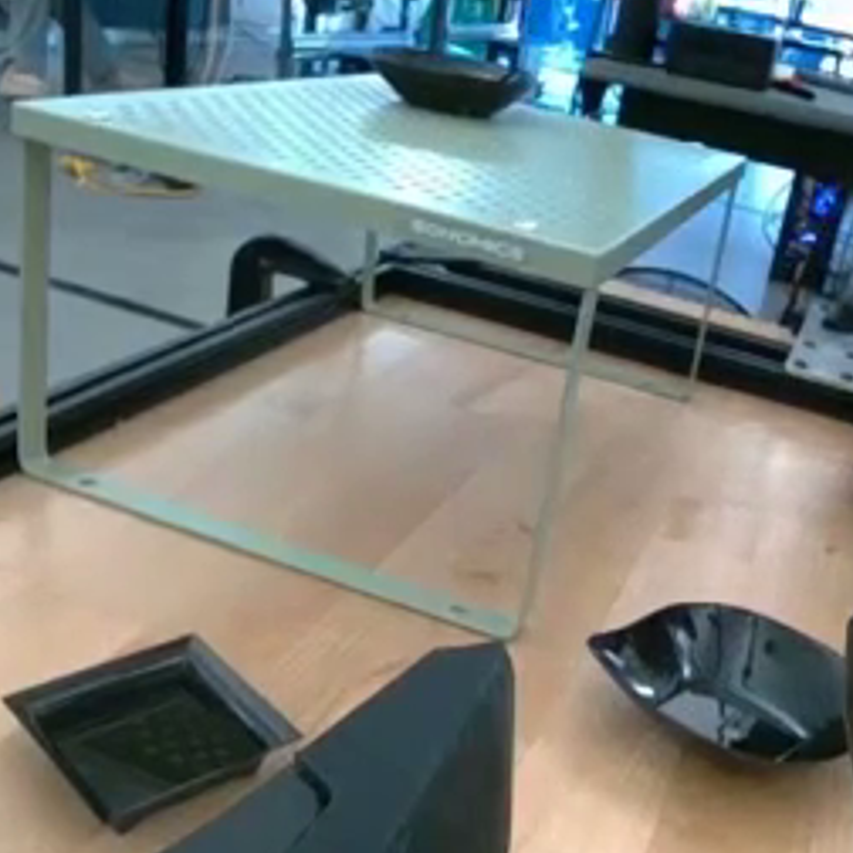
1. how wide is the small square plate at [157, 726], more than 1 in?
Yes
2. How far off is the small square plate at [157, 726] from whoever took this picture? Answer in inches. Answer in a sentence.
The depth is 12.8 in.
